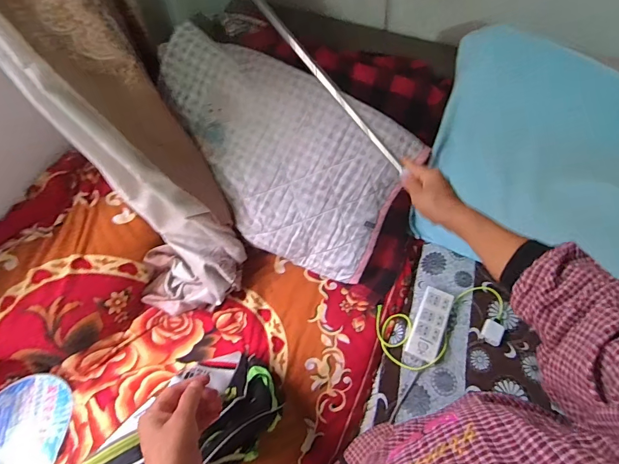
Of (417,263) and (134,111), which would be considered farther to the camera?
(417,263)

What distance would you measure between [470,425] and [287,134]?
0.79 metres

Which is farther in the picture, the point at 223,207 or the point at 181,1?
the point at 181,1

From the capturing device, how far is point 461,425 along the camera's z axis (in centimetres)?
27.8

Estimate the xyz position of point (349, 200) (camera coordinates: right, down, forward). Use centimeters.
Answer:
(10.4, -7.7, 97.5)

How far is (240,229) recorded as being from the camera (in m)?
1.03

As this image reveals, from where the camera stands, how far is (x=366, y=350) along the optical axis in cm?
95.7

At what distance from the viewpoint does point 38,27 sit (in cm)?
66.1

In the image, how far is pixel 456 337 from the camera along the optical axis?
0.95m

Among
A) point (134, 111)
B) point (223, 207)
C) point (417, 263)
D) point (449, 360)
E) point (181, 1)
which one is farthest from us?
point (181, 1)

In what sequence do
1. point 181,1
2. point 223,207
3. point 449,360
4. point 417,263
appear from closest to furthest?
1. point 449,360
2. point 223,207
3. point 417,263
4. point 181,1

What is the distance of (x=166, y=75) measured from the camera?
38.31 inches

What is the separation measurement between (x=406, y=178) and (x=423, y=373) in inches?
21.09

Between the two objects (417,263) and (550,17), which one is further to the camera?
(417,263)

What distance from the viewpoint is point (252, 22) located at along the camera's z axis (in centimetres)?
100.4

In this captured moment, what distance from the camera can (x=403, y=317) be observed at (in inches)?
39.12

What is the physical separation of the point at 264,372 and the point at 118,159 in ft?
1.73

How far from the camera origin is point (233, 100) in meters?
0.95

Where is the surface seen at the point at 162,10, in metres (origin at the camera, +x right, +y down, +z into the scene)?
(-0.443, -0.679, 1.272)

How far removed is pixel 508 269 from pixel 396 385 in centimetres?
54.1

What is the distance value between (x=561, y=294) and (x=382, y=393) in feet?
2.01

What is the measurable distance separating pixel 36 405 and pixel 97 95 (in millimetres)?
684

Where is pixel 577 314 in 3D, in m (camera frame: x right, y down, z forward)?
(0.257, 0.079, 0.346)
